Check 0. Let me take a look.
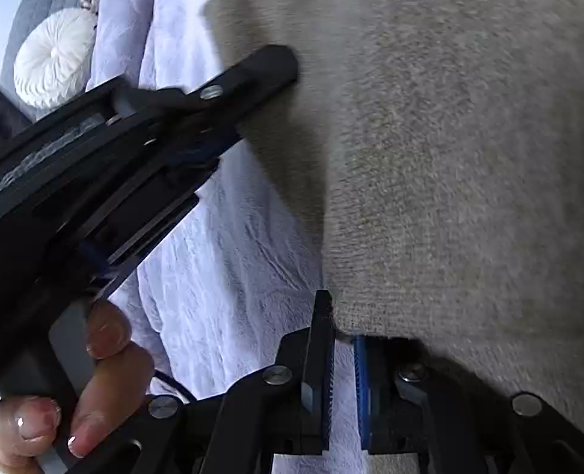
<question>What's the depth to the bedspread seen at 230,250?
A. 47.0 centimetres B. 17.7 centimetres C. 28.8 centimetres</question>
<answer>B</answer>
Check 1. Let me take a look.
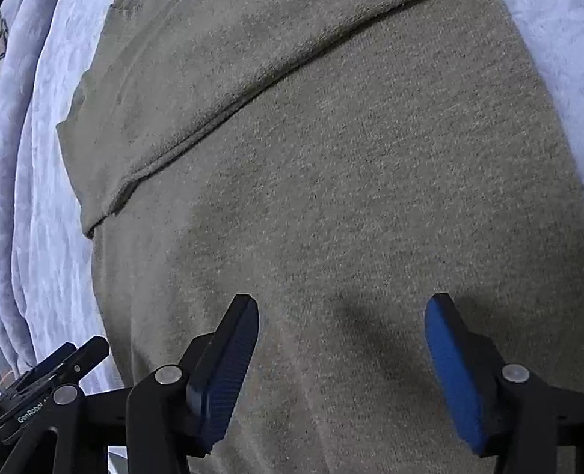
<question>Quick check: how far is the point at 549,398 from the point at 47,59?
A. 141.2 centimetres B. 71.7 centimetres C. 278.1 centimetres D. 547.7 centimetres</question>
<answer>B</answer>
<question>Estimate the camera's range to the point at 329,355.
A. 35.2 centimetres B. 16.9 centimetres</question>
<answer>B</answer>
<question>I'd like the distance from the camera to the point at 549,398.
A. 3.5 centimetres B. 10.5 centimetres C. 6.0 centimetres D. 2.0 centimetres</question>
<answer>C</answer>
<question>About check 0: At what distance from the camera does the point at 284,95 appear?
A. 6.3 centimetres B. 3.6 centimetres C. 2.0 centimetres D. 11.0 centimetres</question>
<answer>D</answer>
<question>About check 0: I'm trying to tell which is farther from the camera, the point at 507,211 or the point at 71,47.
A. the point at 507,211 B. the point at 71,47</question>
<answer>B</answer>
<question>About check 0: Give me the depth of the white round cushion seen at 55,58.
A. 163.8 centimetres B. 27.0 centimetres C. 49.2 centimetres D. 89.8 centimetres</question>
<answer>D</answer>
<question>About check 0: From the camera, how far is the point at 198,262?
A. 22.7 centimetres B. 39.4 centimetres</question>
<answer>A</answer>
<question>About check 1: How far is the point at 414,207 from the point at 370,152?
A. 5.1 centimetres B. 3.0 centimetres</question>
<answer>B</answer>
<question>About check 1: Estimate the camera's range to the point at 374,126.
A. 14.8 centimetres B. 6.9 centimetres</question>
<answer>A</answer>
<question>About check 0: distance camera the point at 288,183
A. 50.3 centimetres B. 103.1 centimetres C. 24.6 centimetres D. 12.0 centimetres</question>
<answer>D</answer>
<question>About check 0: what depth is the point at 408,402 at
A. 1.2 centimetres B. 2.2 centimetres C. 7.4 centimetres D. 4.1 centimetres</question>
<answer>C</answer>
